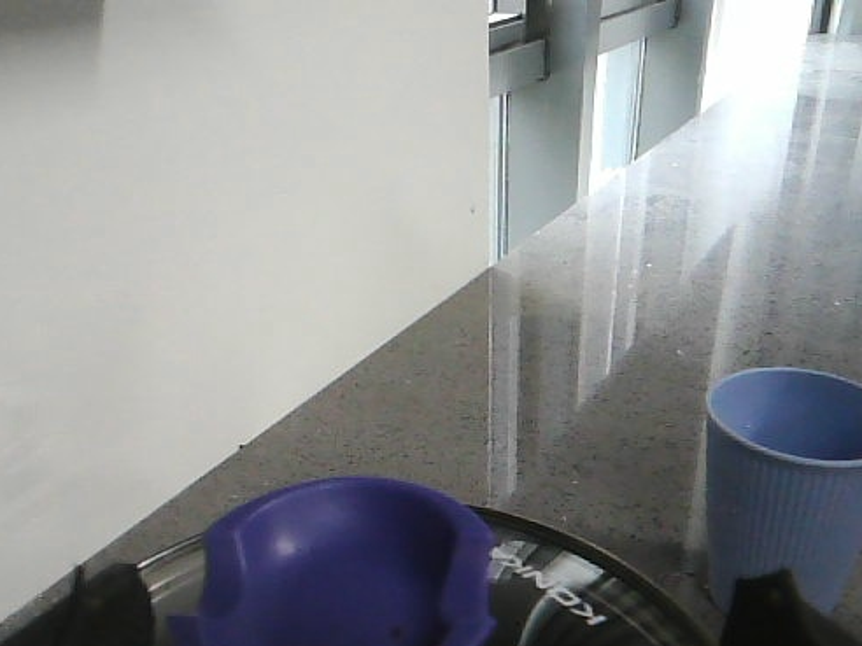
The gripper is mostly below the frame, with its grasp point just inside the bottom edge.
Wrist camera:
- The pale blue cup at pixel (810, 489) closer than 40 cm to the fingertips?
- Yes.
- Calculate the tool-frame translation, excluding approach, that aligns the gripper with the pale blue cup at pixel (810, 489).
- 15.0 cm to the right; 8.9 cm down.
